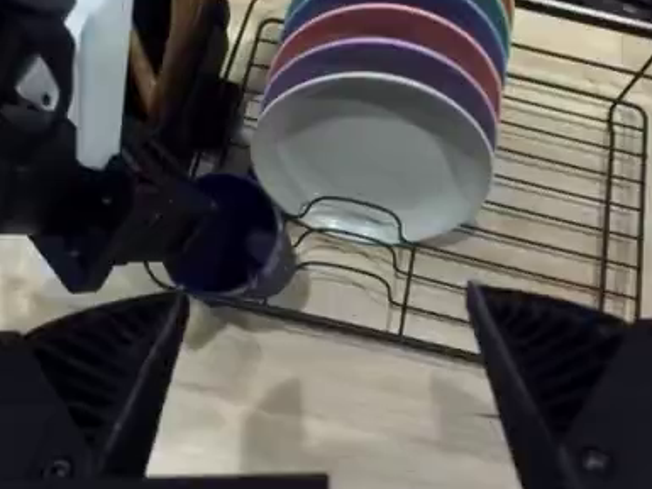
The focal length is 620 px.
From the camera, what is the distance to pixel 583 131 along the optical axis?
0.587 meters

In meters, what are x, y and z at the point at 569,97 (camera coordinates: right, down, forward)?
(0.234, -0.142, 0.597)

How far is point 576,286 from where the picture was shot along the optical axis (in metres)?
0.531

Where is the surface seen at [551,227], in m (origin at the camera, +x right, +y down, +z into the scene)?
(0.199, -0.015, 0.550)

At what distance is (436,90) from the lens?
389 millimetres

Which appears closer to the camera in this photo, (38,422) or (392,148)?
(38,422)

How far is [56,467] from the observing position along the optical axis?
0.111 m

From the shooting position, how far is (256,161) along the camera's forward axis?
46.3cm

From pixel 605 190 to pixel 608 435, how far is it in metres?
0.504

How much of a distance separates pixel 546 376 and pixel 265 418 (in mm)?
368

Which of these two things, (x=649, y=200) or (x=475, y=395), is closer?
(x=475, y=395)

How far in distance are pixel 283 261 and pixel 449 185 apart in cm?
14.6

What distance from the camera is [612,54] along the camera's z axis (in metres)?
0.617

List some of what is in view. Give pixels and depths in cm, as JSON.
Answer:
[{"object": "cup", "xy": [227, 239], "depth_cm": 39.8}, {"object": "rack", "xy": [566, 271], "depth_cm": 53.6}]

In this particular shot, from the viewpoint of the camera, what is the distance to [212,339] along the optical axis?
489 mm

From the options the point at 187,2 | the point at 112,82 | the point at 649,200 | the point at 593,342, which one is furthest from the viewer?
the point at 649,200

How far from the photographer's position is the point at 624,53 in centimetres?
61.9

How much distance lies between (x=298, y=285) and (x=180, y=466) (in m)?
0.165
